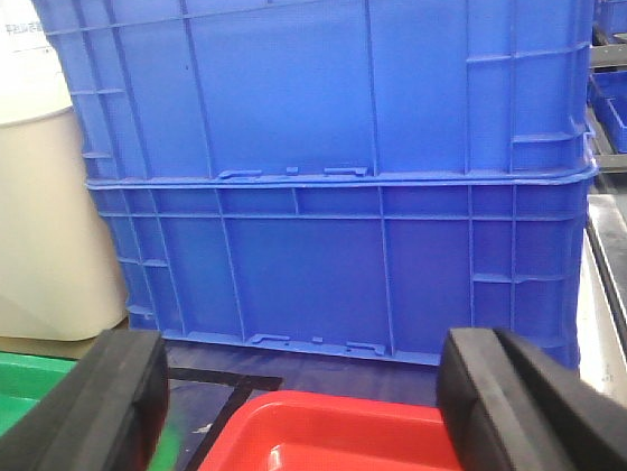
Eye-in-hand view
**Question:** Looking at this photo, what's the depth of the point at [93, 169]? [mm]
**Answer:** About 496 mm.

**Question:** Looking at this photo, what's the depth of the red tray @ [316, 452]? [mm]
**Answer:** About 390 mm.

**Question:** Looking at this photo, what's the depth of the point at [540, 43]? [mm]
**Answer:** About 346 mm.

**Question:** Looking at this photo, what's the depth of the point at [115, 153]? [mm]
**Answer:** About 476 mm.

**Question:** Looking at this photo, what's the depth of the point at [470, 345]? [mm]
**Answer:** About 104 mm.

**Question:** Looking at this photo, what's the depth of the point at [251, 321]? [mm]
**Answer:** About 508 mm.

